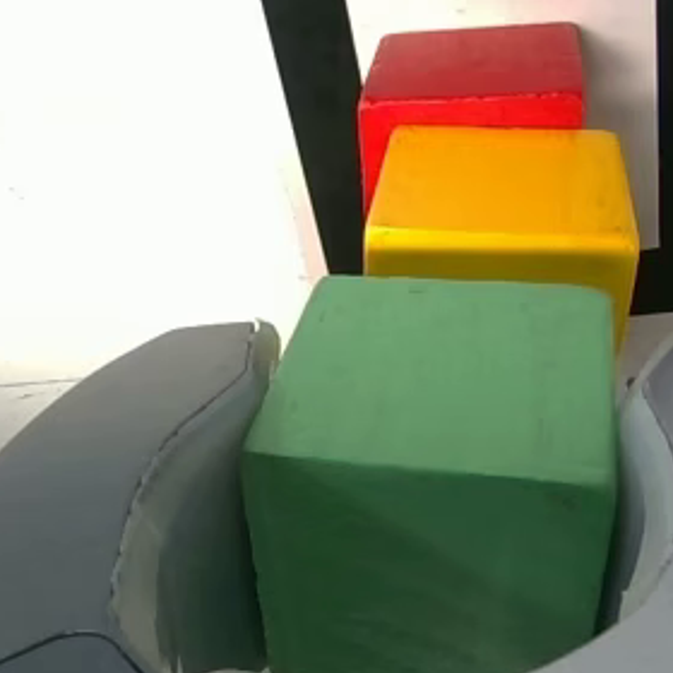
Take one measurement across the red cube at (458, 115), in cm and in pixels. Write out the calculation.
True size ≈ 4.0 cm
Edge pixels: (359, 122), (582, 108)
Apparent size = √((582 − 359)² + (122 − 108)²) = 223 px
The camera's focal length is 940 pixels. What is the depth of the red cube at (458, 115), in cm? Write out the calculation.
Depth = focal length × true size / apparent size = 940 × 4.0 / 223 = 16.9 cm
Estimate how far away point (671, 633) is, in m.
0.064
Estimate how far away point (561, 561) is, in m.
0.095
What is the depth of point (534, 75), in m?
0.172
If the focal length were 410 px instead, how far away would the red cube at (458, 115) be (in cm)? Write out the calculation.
Depth = focal length × true size / apparent size = 410 × 4.0 / 223 = 7.4 cm
